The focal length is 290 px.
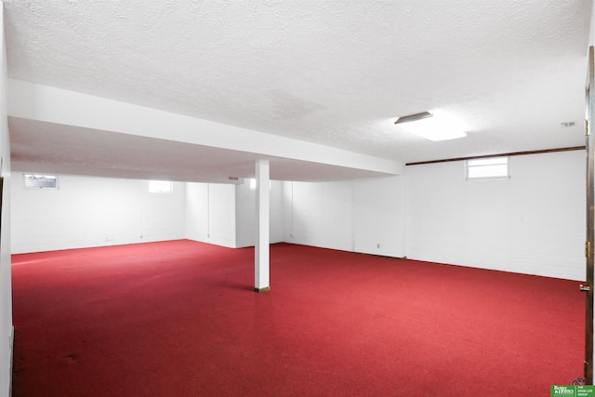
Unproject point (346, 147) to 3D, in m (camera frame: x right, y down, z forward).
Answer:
(0.89, -0.94, 5.36)

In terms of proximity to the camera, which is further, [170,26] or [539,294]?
[539,294]

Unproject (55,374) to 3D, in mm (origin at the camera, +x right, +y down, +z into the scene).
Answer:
(-2078, 1508, 2510)

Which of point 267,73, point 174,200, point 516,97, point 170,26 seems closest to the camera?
point 170,26

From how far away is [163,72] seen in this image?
224 centimetres

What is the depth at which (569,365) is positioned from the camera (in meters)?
2.59

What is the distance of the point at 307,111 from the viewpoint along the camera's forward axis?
320cm

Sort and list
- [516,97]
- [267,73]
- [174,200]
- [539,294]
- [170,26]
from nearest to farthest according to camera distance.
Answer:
1. [170,26]
2. [267,73]
3. [516,97]
4. [539,294]
5. [174,200]

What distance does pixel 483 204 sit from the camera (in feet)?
20.8

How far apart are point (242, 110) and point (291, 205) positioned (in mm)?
7620

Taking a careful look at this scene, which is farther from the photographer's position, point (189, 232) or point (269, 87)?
point (189, 232)

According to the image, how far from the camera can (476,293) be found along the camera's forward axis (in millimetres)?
4680

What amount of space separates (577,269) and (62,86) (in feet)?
26.1

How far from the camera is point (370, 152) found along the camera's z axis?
5.88 metres

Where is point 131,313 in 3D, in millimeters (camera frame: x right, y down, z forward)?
(-2172, 1509, 3828)

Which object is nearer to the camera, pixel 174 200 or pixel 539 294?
pixel 539 294

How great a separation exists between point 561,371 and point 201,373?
3.09 meters

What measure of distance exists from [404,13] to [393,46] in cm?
32

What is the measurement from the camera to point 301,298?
172 inches

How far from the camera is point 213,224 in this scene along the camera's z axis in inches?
404

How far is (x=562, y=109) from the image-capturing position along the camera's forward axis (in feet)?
10.5

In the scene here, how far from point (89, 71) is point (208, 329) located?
277 centimetres

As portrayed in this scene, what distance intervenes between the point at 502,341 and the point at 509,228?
12.5ft
